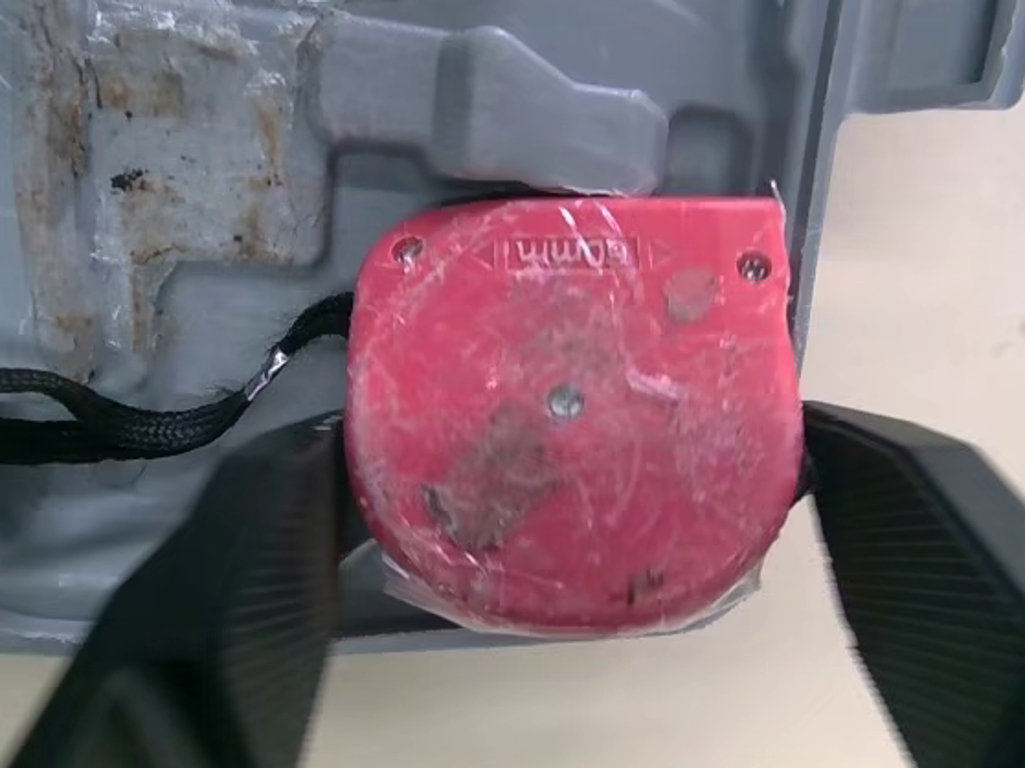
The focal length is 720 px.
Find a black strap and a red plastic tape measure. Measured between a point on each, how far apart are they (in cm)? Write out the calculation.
Black strap: pixel (105, 429), depth ≈ 9.1 cm
Red plastic tape measure: pixel (575, 405), depth ≈ 8.7 cm
Offset across the image ≈ 6.0 cm
Depth offset = 9.1 − 8.7 = 0.4 cm
Straight-line distance = √(offset across the image² + depth offset²) = √(6.0² + 0.4²) = 6.0 cm
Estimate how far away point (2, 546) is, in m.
0.094
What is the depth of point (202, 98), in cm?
9.1
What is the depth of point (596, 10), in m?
0.104
